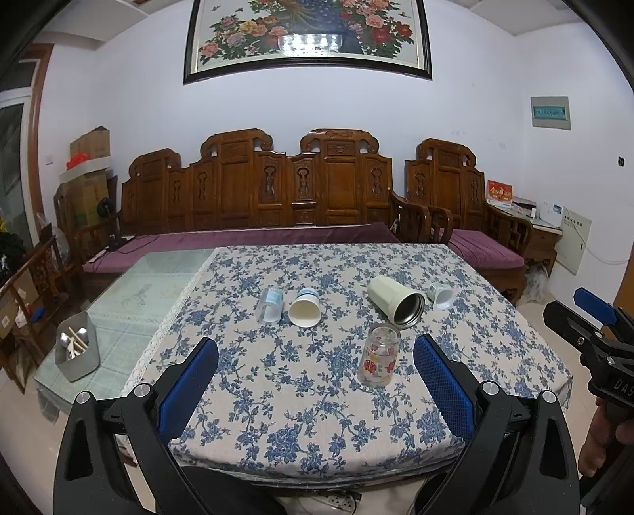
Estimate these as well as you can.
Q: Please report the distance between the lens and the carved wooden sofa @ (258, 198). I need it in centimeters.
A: 152.9 cm
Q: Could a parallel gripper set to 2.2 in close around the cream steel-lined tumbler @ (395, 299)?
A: Nope
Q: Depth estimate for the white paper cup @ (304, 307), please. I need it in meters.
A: 0.517 m
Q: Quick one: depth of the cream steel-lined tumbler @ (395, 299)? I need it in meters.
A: 0.493 m
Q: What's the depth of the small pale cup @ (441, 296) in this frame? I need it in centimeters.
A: 56.2 cm
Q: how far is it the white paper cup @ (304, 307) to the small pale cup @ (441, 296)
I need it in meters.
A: 0.346 m
